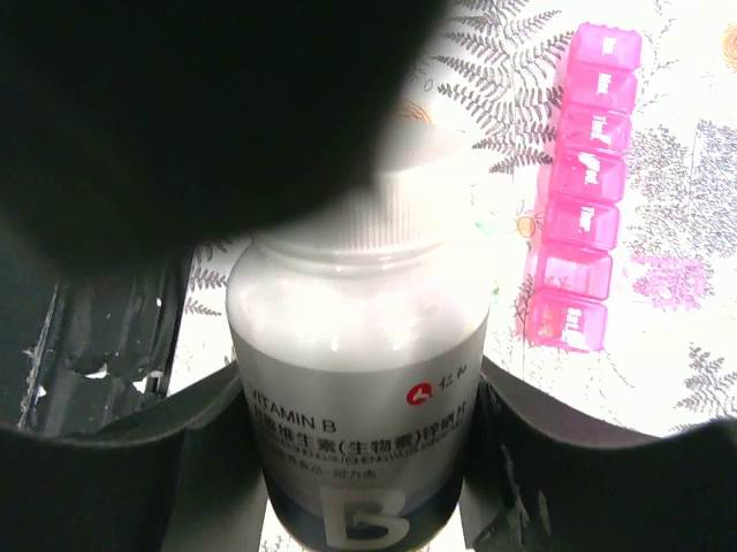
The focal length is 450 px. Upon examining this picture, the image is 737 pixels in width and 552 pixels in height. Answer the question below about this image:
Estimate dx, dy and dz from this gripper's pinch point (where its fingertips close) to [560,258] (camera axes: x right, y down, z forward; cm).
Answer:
(10.8, -3.2, 10.3)

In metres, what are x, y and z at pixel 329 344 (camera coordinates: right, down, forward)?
(-0.006, 0.010, 0.069)

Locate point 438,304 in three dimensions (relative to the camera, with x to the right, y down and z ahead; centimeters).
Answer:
(1.1, 0.4, 7.1)

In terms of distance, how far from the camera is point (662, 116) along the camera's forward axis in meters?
0.29

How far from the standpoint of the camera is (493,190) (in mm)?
277

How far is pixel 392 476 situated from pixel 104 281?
24.9 centimetres

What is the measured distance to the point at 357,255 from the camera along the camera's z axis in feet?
0.21

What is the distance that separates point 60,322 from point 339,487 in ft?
0.82

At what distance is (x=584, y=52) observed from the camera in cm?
27.1

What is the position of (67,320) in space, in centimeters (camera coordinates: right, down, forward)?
(-17.7, 2.3, 26.3)

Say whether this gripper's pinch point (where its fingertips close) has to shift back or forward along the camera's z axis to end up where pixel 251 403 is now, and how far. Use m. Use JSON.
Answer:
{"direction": "back", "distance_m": 0.060}

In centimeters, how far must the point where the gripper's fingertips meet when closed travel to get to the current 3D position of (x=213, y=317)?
14.3

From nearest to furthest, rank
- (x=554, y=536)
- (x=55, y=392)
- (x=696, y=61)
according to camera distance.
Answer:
(x=554, y=536), (x=55, y=392), (x=696, y=61)

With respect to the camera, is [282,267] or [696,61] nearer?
[282,267]

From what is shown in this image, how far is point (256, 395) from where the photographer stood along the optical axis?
0.08 metres

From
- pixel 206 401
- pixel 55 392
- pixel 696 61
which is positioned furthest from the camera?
pixel 696 61

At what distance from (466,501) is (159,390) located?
20.4cm

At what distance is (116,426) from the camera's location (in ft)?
0.24

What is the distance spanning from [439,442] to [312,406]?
26 mm

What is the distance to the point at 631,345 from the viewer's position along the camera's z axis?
26.1cm

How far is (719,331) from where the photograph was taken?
0.861 feet

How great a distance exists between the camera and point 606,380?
0.26 meters

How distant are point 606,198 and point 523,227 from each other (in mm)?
47

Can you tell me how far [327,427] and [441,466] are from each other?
27 millimetres

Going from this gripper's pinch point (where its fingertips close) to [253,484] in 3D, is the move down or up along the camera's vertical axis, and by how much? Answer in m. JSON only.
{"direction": "down", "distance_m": 0.029}

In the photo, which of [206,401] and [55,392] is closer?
[206,401]

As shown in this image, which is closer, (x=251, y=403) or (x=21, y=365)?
(x=251, y=403)
